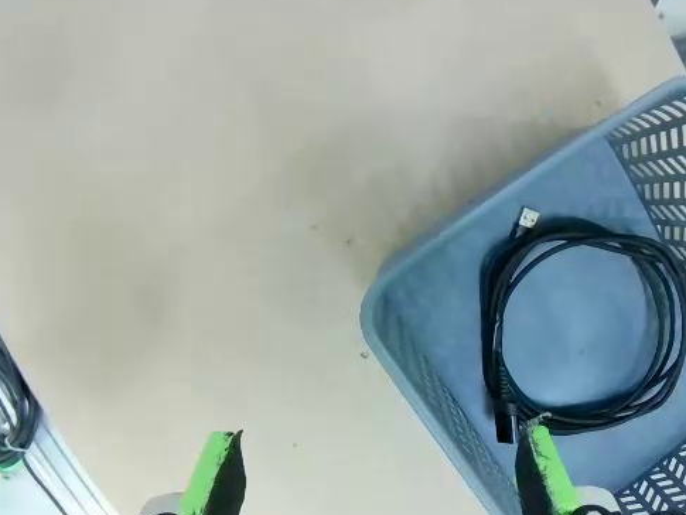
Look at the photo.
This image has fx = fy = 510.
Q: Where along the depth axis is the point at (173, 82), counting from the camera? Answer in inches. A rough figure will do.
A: Looks like 13 in.
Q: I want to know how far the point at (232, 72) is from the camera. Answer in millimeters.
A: That's 333 mm.
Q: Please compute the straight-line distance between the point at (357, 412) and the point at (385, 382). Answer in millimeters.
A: Somewhere around 31 mm.
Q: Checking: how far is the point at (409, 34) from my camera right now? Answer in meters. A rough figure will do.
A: 0.33 m from the camera.
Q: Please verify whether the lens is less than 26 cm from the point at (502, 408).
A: No.
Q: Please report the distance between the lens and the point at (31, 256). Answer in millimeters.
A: 351 mm.
